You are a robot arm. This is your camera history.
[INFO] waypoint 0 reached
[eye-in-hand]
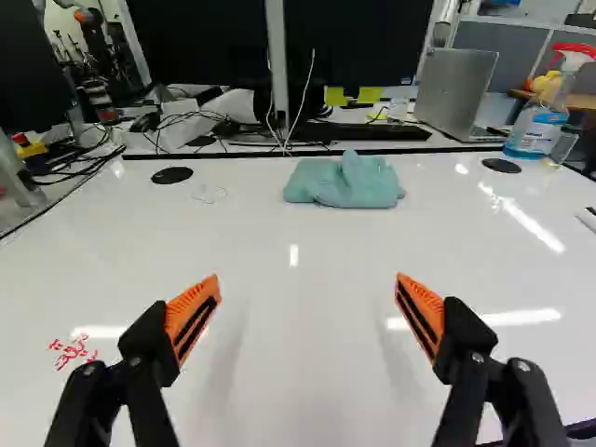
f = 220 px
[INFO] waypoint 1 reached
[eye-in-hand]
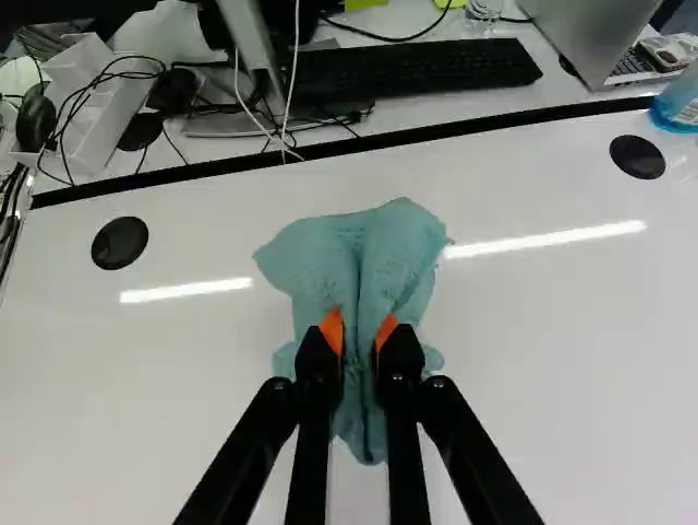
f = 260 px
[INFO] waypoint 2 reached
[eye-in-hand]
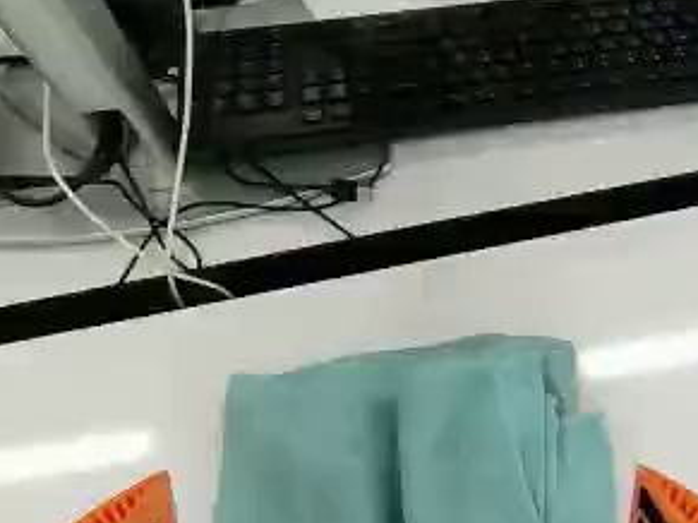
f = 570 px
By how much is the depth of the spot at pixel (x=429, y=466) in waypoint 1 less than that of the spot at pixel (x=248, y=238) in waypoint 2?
0.142 m
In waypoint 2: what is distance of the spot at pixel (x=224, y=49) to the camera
About 0.476 m
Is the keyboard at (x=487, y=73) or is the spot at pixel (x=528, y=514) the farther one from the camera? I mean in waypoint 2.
The keyboard at (x=487, y=73)
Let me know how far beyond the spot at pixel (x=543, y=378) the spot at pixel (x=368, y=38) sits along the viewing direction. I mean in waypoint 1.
About 0.212 m
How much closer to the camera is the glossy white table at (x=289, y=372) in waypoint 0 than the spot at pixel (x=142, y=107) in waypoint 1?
0.279 m
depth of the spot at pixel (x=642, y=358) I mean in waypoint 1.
About 0.308 m
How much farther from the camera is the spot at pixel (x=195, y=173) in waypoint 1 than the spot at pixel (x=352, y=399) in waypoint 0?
0.256 m
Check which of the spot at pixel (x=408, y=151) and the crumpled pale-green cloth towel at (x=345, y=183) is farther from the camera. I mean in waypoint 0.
The spot at pixel (x=408, y=151)
